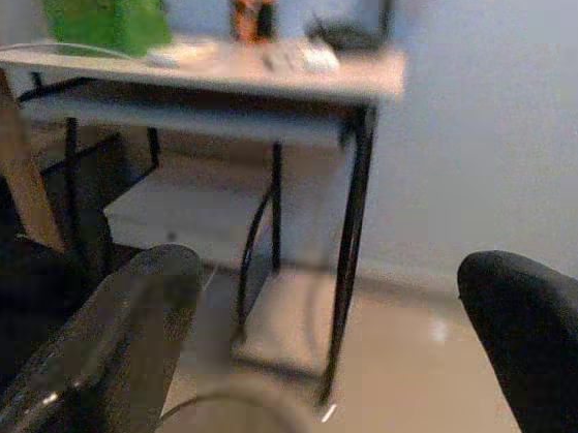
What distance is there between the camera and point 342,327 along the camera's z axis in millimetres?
814

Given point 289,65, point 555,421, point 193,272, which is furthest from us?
point 289,65

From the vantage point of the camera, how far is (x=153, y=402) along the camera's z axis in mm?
75

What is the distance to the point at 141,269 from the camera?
7.9cm

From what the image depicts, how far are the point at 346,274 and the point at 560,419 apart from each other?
0.700m

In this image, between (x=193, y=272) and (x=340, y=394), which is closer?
(x=193, y=272)

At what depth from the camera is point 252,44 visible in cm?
78.4

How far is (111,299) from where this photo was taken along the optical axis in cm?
6.9

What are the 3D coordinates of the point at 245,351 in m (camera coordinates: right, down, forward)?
(-0.095, 0.297, 0.905)

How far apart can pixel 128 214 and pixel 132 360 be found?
2.847 ft

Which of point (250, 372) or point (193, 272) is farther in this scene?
point (250, 372)

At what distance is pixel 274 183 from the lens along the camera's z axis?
1005 mm

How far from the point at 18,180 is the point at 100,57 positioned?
0.893 feet

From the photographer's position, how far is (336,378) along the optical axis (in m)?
0.945

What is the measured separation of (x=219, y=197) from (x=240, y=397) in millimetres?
475

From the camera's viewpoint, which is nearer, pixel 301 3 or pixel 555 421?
pixel 555 421

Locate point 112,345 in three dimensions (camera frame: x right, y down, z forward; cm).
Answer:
(-2.6, 1.9, 6.1)

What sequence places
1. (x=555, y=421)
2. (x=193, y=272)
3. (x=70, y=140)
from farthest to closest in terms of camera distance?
(x=70, y=140) > (x=193, y=272) > (x=555, y=421)

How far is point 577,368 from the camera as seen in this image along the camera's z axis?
0.202 feet

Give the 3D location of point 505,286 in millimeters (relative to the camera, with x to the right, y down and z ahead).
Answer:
(44, 14, 83)

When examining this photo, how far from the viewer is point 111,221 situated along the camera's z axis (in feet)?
2.864

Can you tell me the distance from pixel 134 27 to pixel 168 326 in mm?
663
